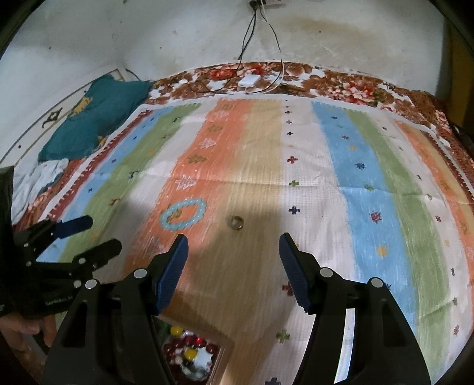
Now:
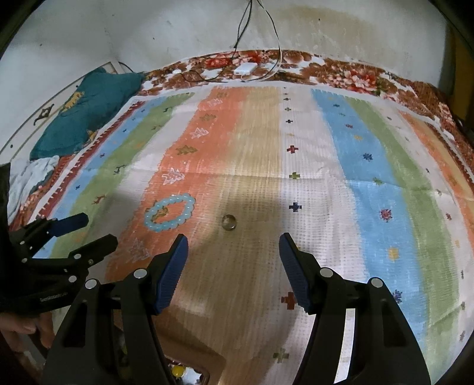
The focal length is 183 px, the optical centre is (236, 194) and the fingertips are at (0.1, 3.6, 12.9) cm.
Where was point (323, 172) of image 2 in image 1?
[320, 180]
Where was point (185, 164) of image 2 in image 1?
[196, 172]
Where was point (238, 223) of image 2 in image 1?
[244, 223]
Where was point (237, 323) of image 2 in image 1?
[244, 308]
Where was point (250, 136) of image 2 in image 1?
[254, 147]
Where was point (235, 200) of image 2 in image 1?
[241, 204]
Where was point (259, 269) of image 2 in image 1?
[263, 262]
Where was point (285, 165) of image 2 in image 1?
[285, 174]
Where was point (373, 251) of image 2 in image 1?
[362, 248]
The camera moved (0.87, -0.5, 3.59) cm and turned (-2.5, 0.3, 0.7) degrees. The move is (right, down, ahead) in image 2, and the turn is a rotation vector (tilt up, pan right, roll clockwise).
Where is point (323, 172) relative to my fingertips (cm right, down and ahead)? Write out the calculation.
Match in image 1: (320, 180)
Lens distortion: small
Without the rotation = (320, 180) rotated by (2.5, -0.3, -0.7) degrees = (319, 171)
Shift in x = 319 - 323 = -4 px, too small to triangulate
Depth: about 25.3 cm
Right of the camera: about 13.3 cm
Down from the camera: about -3.3 cm
From the fingertips = (right, down, depth) - fingertips = (13.3, -3.3, 25.3) - (0.1, 3.6, 12.9) = (13.2, -6.9, 12.4) cm
Between the fingers? no
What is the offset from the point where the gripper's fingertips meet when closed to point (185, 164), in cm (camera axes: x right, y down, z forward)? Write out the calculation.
Match in image 1: (196, 172)
Lens distortion: small
Without the rotation = (196, 172) rotated by (2.5, -0.3, -0.7) degrees = (194, 164)
Shift in x = 194 - 185 = 9 px, too small to triangulate
Depth: about 30.3 cm
Right of the camera: about -8.8 cm
Down from the camera: about -5.1 cm
From the fingertips = (right, down, depth) - fingertips = (-8.8, -5.1, 30.3) - (0.1, 3.6, 12.9) = (-8.9, -8.7, 17.4) cm
Between the fingers? no
